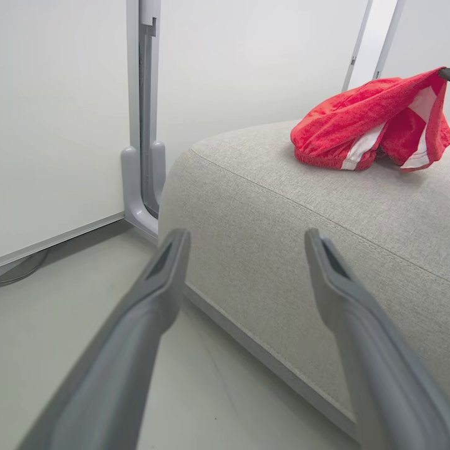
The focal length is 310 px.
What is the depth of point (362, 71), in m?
1.434
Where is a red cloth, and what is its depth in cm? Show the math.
Location: (384, 114)
Endpoints: (293, 143), (443, 116)
Size in the image = sqrt((443 - 293)^2 + (143 - 116)^2) = 152 px
True size: about 18.7 cm
Distance = focal length * true size / size in the image = 310 * 18.7 / 152 = 38.1 cm
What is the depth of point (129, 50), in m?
0.596
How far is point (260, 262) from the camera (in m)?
0.397
